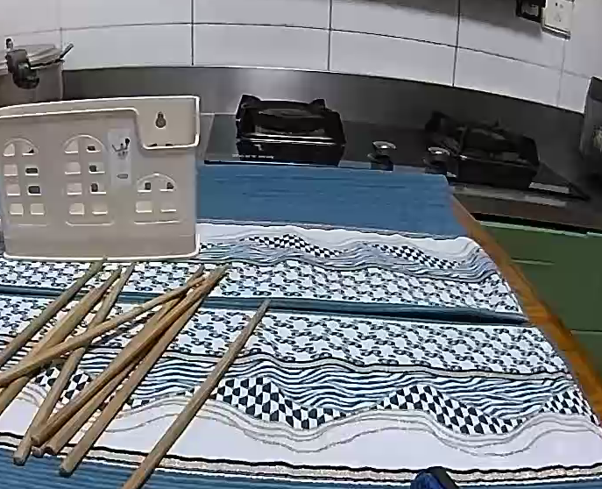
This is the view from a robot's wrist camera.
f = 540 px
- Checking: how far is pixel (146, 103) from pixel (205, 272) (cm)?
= 17.1
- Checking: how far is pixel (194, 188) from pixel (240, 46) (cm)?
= 89.3
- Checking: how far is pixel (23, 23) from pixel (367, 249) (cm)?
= 112.4
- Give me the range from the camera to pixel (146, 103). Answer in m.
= 0.486
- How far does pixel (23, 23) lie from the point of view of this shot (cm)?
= 115.7
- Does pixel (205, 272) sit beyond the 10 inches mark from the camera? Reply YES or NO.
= YES.
